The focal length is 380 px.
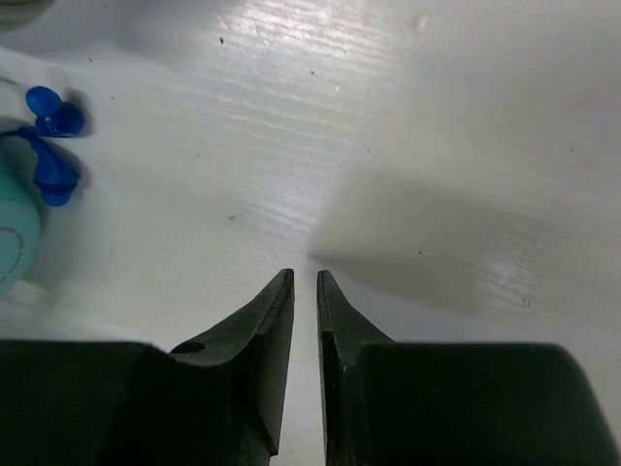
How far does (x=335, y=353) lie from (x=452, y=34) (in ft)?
0.342

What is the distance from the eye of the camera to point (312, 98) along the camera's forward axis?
13.6 cm

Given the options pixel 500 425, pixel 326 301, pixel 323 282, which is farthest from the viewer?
pixel 323 282

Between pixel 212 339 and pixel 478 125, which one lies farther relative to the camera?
pixel 478 125

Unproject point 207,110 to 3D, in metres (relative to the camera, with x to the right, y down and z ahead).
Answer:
(-0.043, -0.047, 0.148)

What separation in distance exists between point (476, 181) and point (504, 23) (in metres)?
0.049

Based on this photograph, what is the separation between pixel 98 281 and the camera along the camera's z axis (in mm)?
197

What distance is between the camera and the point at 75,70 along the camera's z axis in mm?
155

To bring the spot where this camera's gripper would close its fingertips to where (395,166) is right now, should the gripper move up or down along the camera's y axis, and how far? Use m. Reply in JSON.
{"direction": "up", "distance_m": 0.042}

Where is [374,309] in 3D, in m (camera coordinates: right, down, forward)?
(0.023, 0.034, 0.163)

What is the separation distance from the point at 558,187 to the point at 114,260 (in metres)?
0.196

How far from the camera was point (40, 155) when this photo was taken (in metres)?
0.168

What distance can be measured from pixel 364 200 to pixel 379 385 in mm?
117

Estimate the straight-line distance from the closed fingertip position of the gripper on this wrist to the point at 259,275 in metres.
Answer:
0.030

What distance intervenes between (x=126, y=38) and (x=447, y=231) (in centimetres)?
14.3

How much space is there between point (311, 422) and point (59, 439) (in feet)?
0.621

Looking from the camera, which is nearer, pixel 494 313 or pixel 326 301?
pixel 326 301

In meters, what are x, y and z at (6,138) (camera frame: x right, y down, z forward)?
(-0.146, -0.043, 0.176)

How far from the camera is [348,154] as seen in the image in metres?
0.141

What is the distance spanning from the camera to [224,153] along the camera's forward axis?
0.153 meters

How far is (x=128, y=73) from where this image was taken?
150 millimetres

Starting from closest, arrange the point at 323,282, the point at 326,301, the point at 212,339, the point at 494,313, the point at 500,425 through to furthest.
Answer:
the point at 500,425, the point at 212,339, the point at 326,301, the point at 323,282, the point at 494,313

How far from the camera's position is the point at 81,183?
17.6cm

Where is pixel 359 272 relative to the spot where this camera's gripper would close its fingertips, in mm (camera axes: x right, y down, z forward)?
(23, -2, 9)

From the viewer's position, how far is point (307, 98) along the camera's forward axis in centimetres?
13.7

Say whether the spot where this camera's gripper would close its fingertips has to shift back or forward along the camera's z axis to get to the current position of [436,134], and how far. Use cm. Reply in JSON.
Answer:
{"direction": "back", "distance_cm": 1.9}

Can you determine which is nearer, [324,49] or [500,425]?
[500,425]
